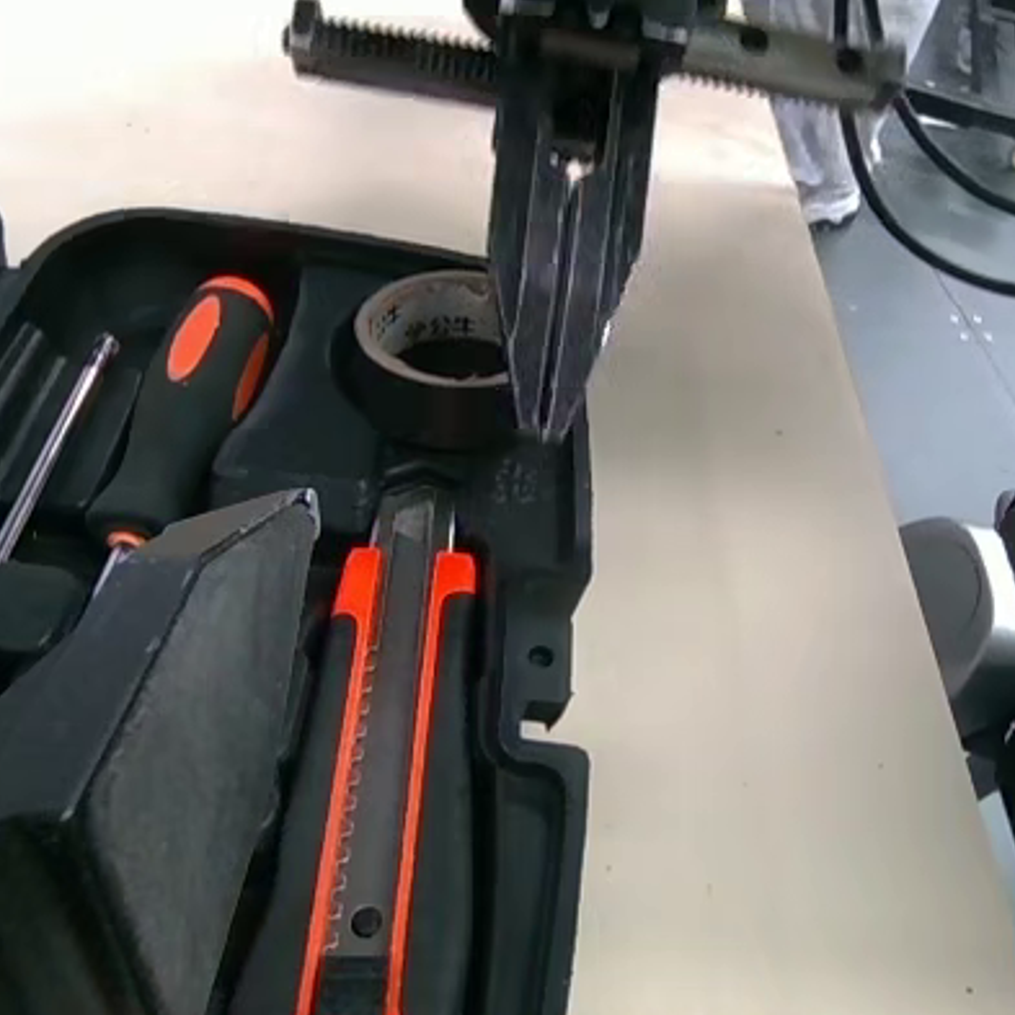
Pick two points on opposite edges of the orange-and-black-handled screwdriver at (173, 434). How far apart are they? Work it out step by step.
True size: about 2.0 cm
Edge pixels: (135, 414), (213, 455)
Size in pixels = sqrt((213 - 135)^2 + (455 - 414)^2) = 88 px
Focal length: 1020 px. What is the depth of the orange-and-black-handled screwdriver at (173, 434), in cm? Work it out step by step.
Depth = focal length * true size / size in pixels = 1020 * 2.0 / 88 = 23.2 cm
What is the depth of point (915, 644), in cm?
24.9
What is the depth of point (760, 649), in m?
0.242
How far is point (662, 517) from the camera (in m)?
0.264
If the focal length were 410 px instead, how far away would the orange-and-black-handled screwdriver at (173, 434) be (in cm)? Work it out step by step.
Depth = focal length * true size / size in pixels = 410 * 2.0 / 88 = 9.3 cm
